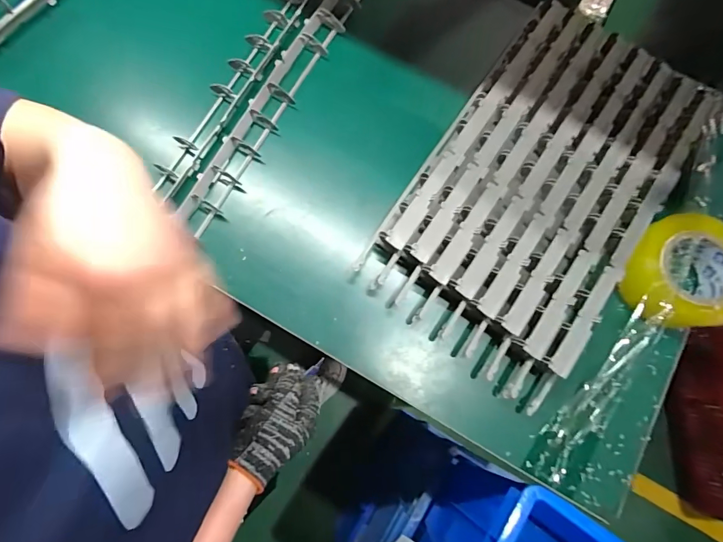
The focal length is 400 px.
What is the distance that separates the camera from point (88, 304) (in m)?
0.21

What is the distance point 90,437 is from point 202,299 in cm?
9.9

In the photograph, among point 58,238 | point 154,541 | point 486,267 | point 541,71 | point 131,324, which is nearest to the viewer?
point 58,238

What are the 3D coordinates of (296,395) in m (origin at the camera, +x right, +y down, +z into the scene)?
(-0.072, 0.132, 0.424)

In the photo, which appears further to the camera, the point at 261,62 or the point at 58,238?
the point at 261,62

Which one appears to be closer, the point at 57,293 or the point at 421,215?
the point at 57,293

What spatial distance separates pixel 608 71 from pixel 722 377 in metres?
1.25

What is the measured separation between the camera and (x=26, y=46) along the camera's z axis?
0.58 m

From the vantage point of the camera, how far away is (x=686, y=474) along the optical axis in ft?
4.61

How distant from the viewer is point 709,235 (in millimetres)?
508

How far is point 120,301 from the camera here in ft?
0.70

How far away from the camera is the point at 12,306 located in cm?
18.8

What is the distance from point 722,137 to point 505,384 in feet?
1.61

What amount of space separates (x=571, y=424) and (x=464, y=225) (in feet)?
0.89

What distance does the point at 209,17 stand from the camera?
0.60 metres

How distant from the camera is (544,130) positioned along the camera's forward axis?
0.53 meters

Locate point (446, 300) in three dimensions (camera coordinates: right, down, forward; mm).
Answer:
(107, 37, 526)

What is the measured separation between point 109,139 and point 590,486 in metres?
0.60

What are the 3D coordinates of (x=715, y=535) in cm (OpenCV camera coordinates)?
(117.3, 88.3, 144.3)

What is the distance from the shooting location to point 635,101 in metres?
0.54

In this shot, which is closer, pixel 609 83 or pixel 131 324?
pixel 131 324

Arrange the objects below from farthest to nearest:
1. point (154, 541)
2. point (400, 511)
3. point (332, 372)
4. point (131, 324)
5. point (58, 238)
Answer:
point (332, 372) → point (400, 511) → point (154, 541) → point (131, 324) → point (58, 238)

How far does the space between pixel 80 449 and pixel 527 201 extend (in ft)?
1.63
